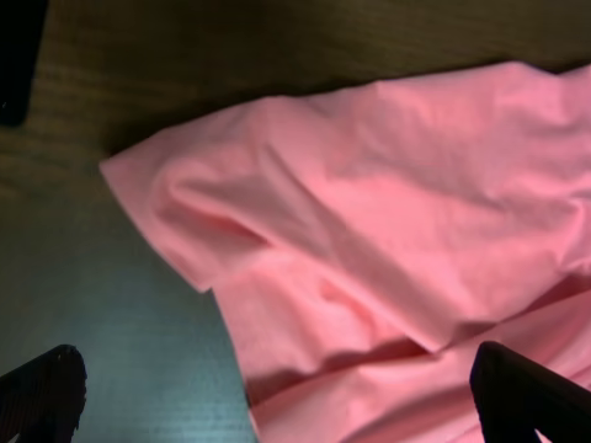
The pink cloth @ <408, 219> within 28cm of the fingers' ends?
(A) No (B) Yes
B
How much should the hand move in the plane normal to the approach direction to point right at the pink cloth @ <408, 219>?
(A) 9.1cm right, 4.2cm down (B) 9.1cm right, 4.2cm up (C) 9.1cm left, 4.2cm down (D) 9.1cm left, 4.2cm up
A
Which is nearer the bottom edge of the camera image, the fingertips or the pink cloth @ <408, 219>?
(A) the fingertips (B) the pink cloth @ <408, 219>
A
